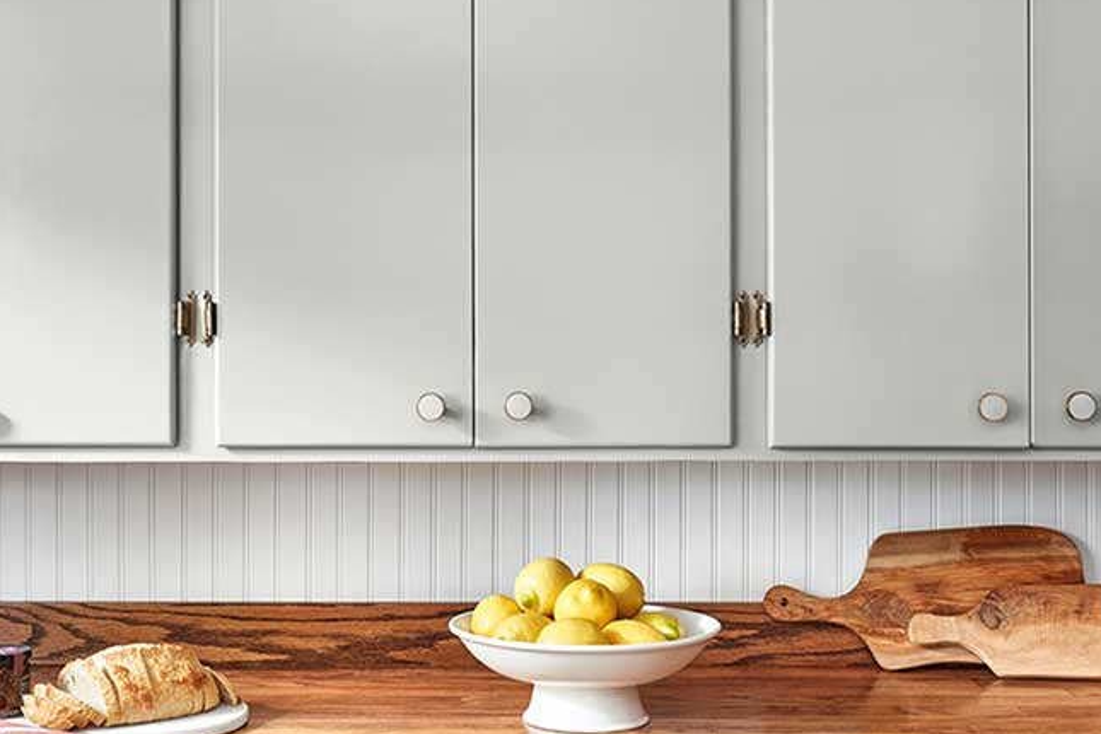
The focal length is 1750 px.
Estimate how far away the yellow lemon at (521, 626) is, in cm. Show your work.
Edges: (487, 636), (549, 620)
Actual span: about 7.6 cm
Apparent span = sqrt((549 - 487)^2 + (636 - 620)^2) = 64 px
Distance = focal length * actual span / apparent span = 1750 * 7.6 / 64 = 207.8 cm
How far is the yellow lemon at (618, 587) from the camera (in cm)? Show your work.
Edges: (590, 562), (639, 613)
Actual span: about 8.5 cm
Apparent span = sqrt((639 - 590)^2 + (613 - 562)^2) = 71 px
Distance = focal length * actual span / apparent span = 1750 * 8.5 / 71 = 209.5 cm
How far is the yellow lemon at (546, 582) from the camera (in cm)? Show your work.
Edges: (558, 557), (525, 609)
Actual span: about 7.5 cm
Apparent span = sqrt((558 - 525)^2 + (609 - 557)^2) = 62 px
Distance = focal length * actual span / apparent span = 1750 * 7.5 / 62 = 211.7 cm
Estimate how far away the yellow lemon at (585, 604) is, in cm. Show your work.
Edges: (554, 601), (619, 615)
Actual span: about 7.9 cm
Apparent span = sqrt((619 - 554)^2 + (615 - 601)^2) = 66 px
Distance = focal length * actual span / apparent span = 1750 * 7.9 / 66 = 209.5 cm
